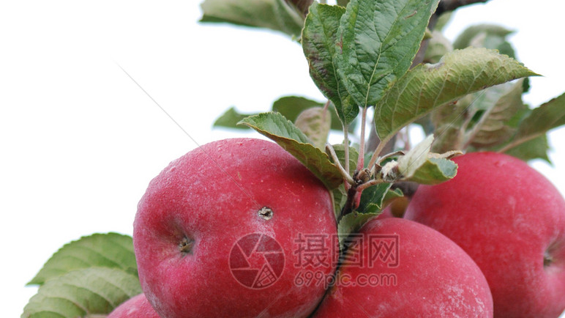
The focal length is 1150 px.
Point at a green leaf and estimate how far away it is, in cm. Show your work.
Position in the image: (442, 86)
Edges: (375, 114), (514, 60)
Span in the image = sqrt((514 - 375)^2 + (114 - 60)^2) = 149 px
Physical span ≈ 5.4 cm
Depth = focal length * physical span / span in the image = 1150 * 5.4 / 149 = 41.7 cm
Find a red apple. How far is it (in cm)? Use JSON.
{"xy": [236, 243], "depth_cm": 40.1}
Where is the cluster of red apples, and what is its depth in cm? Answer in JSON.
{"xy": [339, 311], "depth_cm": 42.2}
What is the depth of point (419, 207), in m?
0.494
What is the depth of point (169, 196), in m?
0.416
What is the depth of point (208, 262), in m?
0.402
